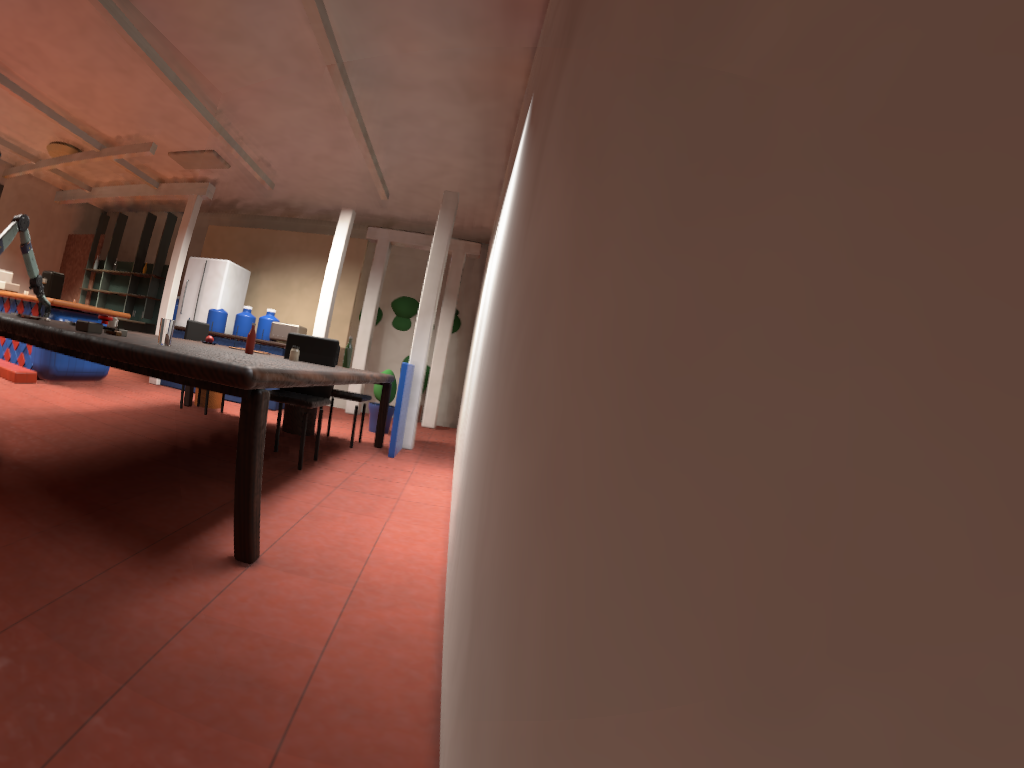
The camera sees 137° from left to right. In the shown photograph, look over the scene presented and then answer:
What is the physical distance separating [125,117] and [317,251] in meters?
3.810

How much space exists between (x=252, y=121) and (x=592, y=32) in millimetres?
5017

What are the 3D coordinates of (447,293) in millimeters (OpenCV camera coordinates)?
(-1008, -1415, 6565)

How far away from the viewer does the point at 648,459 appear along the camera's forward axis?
0.130m

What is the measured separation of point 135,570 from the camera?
3.183 ft

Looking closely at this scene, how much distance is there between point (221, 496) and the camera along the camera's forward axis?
6.182 feet

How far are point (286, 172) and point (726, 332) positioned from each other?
21.128 feet

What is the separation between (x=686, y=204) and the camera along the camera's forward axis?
0.411ft

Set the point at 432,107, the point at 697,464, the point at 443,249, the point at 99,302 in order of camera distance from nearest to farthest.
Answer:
the point at 697,464, the point at 432,107, the point at 443,249, the point at 99,302

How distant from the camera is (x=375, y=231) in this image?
641.1 centimetres

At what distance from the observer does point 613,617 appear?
127 millimetres

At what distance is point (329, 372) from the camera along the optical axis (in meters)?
2.147

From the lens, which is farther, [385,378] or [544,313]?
[385,378]

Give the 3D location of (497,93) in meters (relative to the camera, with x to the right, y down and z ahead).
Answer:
(-0.122, -2.441, 3.040)

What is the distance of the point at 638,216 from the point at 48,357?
19.033 feet

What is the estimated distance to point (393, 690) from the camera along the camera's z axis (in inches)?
35.33

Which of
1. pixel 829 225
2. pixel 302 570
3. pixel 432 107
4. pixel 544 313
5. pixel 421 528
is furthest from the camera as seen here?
pixel 432 107

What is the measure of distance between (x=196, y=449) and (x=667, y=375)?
3416mm

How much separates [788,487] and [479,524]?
606 mm

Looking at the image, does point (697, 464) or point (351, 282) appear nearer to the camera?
point (697, 464)

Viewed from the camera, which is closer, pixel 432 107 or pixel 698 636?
pixel 698 636

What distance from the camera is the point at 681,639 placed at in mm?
87

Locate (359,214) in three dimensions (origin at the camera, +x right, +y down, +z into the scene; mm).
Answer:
(-2533, -2815, 6450)
